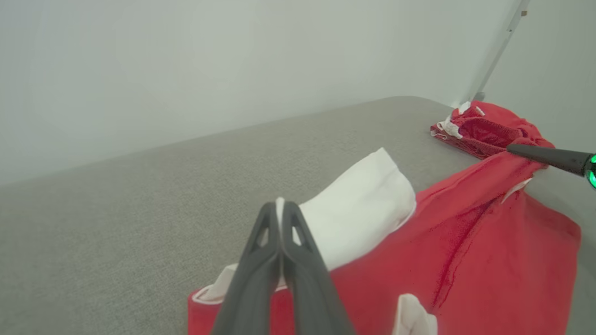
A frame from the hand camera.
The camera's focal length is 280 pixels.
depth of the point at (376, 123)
50.5 centimeters or so.
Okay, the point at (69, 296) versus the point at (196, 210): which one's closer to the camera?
The point at (69, 296) is nearer the lens.
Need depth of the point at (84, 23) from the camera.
About 32.3 centimeters from the camera.
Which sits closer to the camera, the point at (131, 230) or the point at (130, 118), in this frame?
The point at (131, 230), it seems.
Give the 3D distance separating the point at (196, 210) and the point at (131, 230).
I get 5.8 centimeters.
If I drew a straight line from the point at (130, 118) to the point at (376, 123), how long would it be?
40.6 centimeters or so.
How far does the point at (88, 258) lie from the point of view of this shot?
Roughly 20.1 centimeters.
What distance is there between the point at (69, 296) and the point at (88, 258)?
Around 3.4 centimeters.
